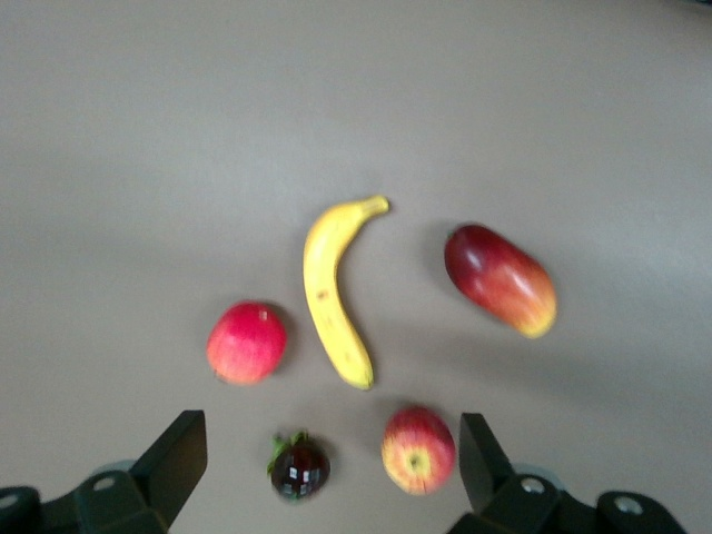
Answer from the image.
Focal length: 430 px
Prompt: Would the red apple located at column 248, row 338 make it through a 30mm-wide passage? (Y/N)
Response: N

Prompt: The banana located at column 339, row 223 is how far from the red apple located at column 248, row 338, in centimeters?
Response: About 13.8cm apart.

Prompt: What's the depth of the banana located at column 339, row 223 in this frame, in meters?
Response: Roughly 0.408m from the viewpoint.

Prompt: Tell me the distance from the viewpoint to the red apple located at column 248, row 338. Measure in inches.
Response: Maybe 15.9in.

